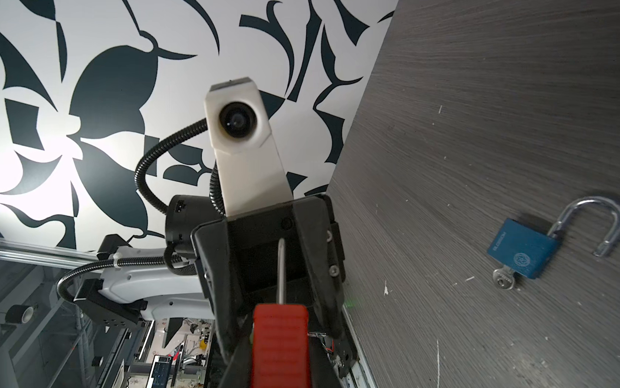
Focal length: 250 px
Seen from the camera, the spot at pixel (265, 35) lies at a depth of 55.3 centimeters.
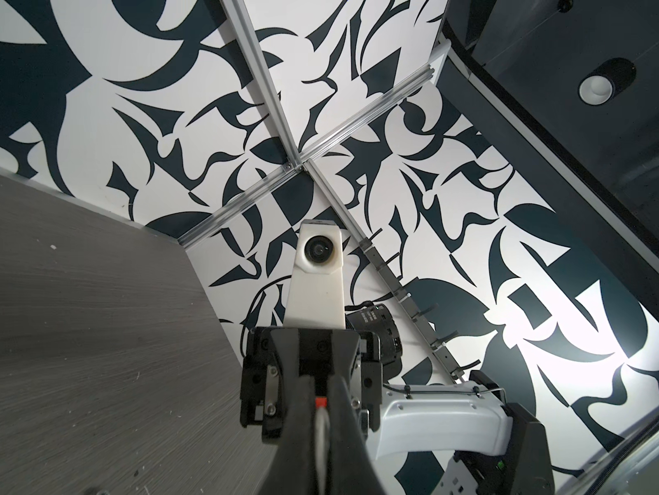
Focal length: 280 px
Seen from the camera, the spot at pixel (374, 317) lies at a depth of 29.3 centimeters.
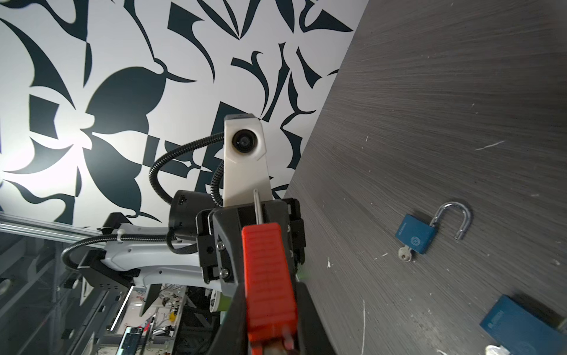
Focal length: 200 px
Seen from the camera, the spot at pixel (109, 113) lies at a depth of 56.2 centimeters.
